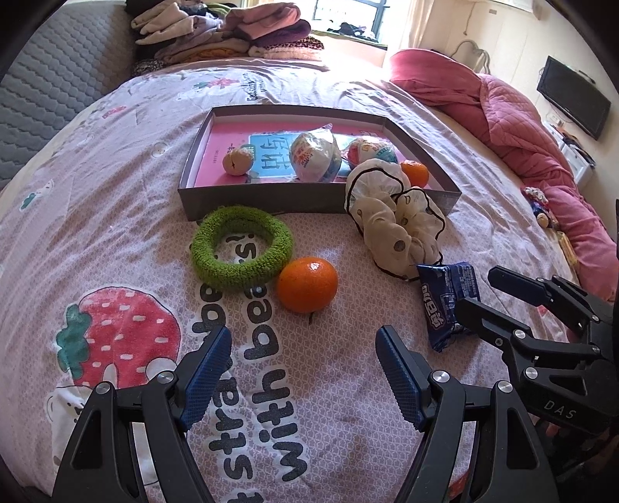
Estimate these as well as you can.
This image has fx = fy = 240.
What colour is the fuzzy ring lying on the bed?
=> The fuzzy ring is green.
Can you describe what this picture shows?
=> Black gripper jaws reach over a bed with a printed sheet, where a shallow box of small items sits near a fuzzy ring, an orange fruit, a cream scrunchie-like fabric item and a small shiny packet.
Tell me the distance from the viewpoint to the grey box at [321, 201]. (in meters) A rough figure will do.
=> 0.21
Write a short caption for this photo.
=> Robot grippers hover over small objects laid out on a bed.
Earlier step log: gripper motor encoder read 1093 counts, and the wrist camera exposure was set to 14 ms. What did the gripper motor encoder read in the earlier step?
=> The gripper motor encoder read 1093 counts.
